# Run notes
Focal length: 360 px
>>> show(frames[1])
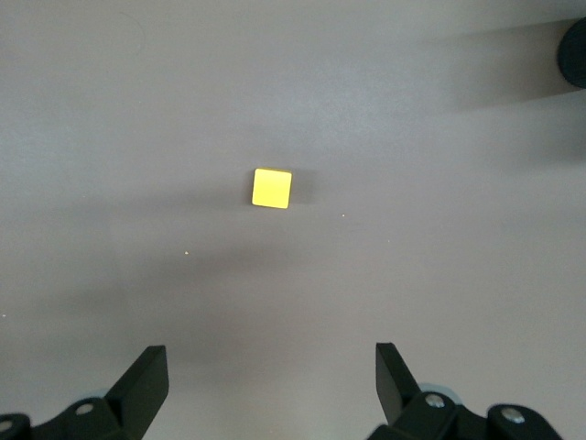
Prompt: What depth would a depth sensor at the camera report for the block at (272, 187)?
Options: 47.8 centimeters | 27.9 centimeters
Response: 47.8 centimeters

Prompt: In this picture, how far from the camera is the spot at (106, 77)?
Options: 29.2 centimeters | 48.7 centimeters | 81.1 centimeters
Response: 48.7 centimeters

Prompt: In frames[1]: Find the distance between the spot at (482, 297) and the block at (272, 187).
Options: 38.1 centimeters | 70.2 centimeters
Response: 38.1 centimeters

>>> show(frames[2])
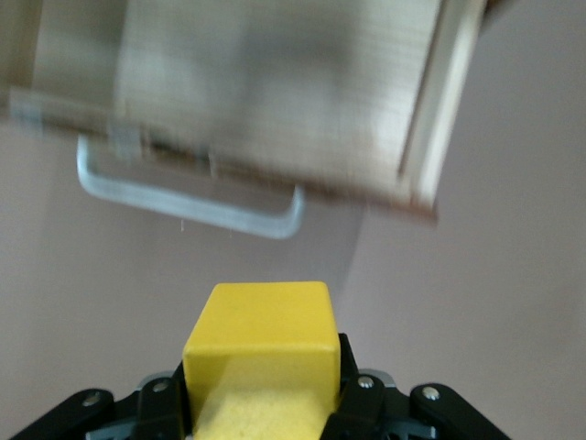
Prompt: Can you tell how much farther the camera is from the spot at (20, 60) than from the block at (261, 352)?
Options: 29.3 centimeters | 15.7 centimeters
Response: 15.7 centimeters

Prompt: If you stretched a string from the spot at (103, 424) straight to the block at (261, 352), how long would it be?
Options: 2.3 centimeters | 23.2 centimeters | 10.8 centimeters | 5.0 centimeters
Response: 5.0 centimeters

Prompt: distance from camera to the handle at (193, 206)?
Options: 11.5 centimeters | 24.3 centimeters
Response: 24.3 centimeters

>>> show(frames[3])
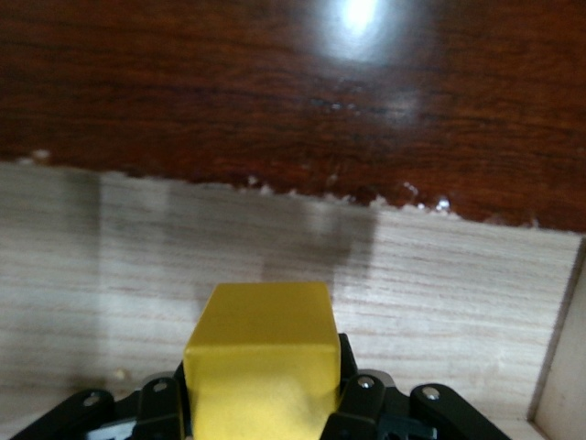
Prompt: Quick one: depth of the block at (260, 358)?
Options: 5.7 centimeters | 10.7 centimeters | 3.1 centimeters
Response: 10.7 centimeters

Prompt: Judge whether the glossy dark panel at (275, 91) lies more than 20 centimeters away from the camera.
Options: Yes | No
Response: No

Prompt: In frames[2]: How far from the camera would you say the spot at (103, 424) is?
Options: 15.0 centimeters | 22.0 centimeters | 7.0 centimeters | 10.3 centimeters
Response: 10.3 centimeters

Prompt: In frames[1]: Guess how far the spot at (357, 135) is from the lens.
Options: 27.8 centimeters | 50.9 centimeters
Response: 50.9 centimeters

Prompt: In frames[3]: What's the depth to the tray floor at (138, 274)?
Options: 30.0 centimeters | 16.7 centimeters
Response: 16.7 centimeters

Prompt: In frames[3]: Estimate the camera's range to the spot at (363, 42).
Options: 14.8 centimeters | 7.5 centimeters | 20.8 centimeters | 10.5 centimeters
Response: 14.8 centimeters

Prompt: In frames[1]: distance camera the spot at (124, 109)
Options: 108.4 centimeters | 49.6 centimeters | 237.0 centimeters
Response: 49.6 centimeters

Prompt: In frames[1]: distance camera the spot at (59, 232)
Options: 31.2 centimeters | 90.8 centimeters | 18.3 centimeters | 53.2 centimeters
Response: 53.2 centimeters

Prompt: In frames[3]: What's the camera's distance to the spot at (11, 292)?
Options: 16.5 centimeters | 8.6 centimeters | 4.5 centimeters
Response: 16.5 centimeters

